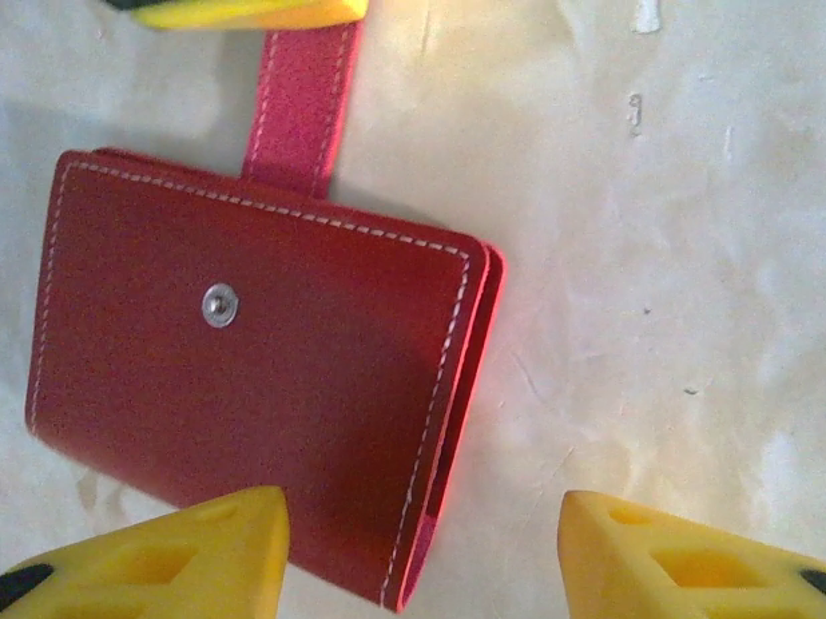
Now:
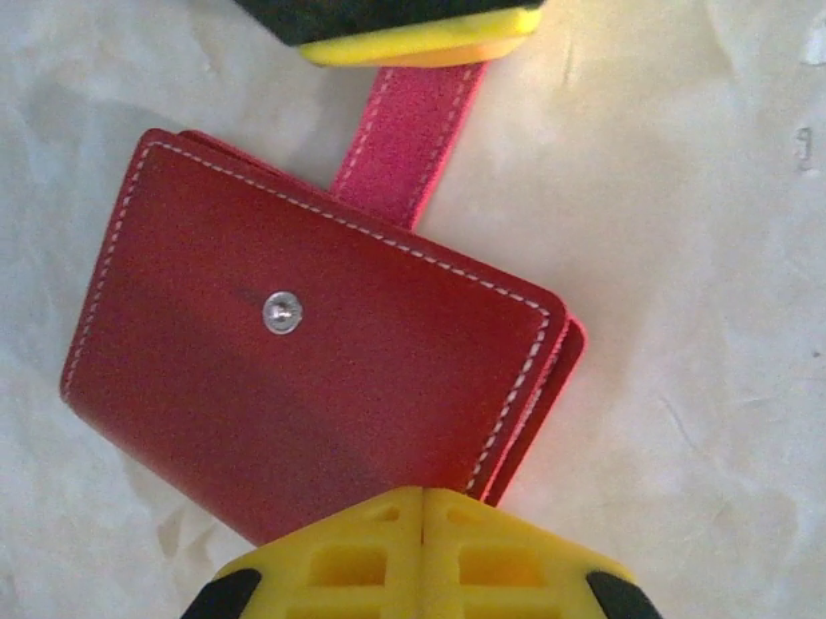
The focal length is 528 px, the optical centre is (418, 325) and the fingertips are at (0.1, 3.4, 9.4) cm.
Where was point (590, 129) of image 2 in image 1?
[452, 94]
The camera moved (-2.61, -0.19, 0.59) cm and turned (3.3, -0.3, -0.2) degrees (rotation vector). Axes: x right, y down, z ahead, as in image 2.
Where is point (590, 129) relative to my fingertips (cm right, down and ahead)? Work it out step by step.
In image 1: (452, 94)
Lens distortion: small
With the camera's turn undone = (452, 94) rotated by (-3.3, 0.3, 0.2) degrees = (455, 129)
Shift in x = 455 - 590 = -135 px
Pixels from centre = 455 - 418 = 37 px
Depth = (focal length * move right - pixels from centre * move ahead) / shift = (528 * (-2.61) - 37 * 0.59) / (-135) = (-1378.08 - 21.83) / (-135) = -1399.91 / (-135) = 10.4 cm
Right of the camera = (x - centre x) * depth / focal length = (590 - 418) * 10.4 / 528 = 3.4 cm
Down from the camera = (y - centre y) * depth / focal length = (129 - 325) * 10.4 / 528 = -3.9 cm
From the fingertips = (right, down, depth) - fingertips = (3.4, -3.9, 10.4) - (0.1, 3.4, 9.4) = (3.3, -7.3, 1.0) cm
Between the fingers? no
